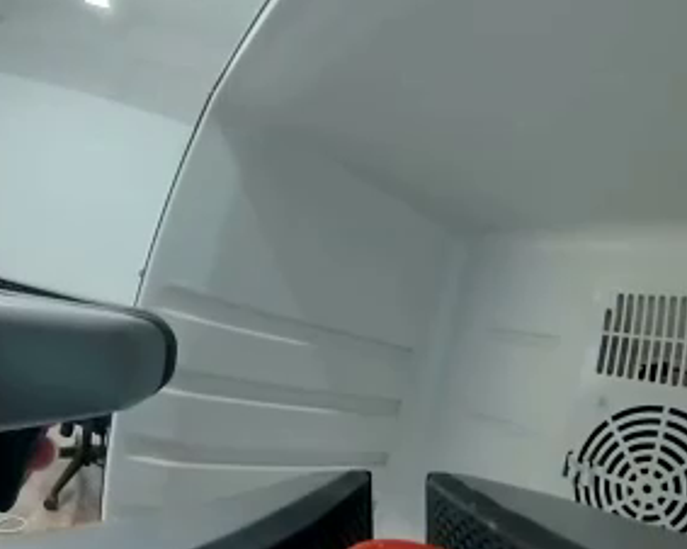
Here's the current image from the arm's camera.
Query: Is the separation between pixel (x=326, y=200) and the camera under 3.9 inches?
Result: No.
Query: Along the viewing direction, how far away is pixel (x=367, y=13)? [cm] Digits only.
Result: 10.9
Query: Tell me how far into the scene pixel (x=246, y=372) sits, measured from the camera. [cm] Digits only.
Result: 20.9
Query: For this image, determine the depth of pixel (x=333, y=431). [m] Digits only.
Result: 0.238
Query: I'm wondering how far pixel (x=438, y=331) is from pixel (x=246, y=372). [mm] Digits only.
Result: 148
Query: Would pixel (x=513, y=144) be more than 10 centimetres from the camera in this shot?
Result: Yes.
